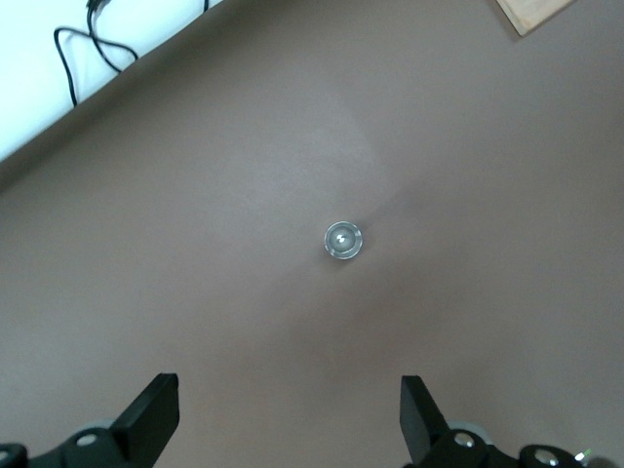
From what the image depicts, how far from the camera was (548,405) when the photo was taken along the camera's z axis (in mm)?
614

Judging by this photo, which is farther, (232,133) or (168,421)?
(232,133)

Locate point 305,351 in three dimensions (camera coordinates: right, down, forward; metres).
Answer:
(-0.015, 0.183, 0.609)

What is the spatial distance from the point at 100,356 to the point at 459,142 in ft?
2.185

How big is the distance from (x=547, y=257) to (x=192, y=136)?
591mm

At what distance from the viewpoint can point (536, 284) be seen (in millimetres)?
600

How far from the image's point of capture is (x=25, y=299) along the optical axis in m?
0.601

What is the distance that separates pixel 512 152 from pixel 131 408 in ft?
2.033

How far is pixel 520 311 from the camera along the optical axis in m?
0.604

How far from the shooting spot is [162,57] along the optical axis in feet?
1.884

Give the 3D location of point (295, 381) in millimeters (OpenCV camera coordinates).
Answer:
(-31, 233, 613)

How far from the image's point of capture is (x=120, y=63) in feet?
1.870

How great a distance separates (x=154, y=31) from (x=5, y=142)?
0.285m

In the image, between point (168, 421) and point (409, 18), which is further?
point (409, 18)

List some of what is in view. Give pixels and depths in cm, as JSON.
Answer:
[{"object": "jigger", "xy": [343, 241], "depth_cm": 59.5}]

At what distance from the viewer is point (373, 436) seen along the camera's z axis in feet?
2.031

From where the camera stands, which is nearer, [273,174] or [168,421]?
[168,421]

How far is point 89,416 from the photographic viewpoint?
2.021 ft
